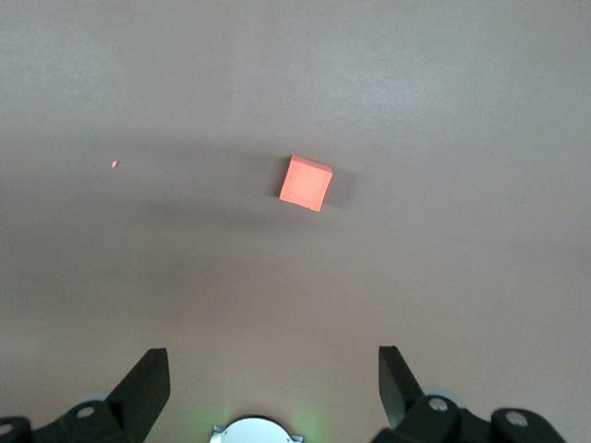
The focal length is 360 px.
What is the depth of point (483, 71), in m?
0.52
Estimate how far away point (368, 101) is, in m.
0.54
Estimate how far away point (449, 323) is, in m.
0.64
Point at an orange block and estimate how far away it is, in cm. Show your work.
Location: (307, 183)
Edge pixels: (298, 205), (313, 162)
Span in the image = sqrt((313 - 298)^2 + (205 - 162)^2) = 46 px
Real span ≈ 6.6 cm
Distance = focal length * real span / span in the image = 360 * 6.6 / 46 = 51.7 cm
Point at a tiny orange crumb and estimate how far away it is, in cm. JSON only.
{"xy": [114, 164], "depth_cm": 58.2}
